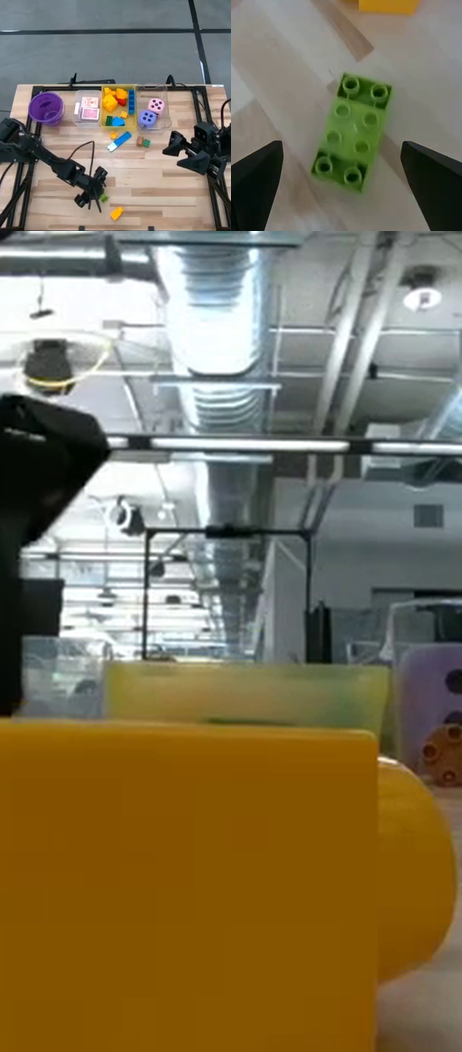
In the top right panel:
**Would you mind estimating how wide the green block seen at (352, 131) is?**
About 3.2 cm.

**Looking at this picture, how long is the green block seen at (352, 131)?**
About 6.2 cm.

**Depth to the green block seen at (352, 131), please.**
About 12.1 cm.

